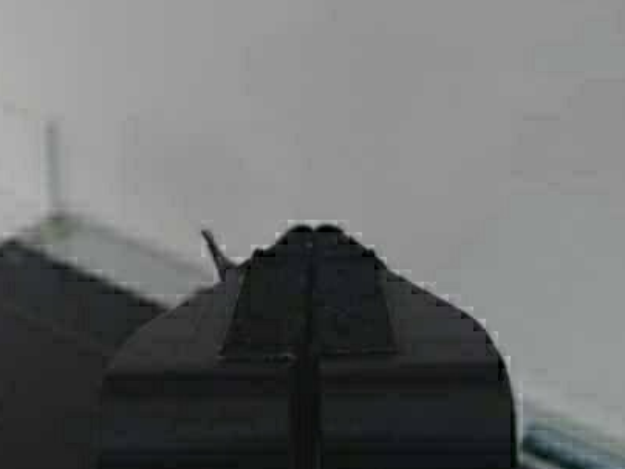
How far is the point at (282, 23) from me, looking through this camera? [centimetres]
About 78.1 cm
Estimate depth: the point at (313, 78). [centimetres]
About 78.8 cm
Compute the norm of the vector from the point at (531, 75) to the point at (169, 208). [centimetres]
About 40.1 cm
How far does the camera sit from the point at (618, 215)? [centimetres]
About 69.3 cm
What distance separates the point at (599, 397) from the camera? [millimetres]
About 768 mm
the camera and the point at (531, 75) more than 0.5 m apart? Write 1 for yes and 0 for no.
1
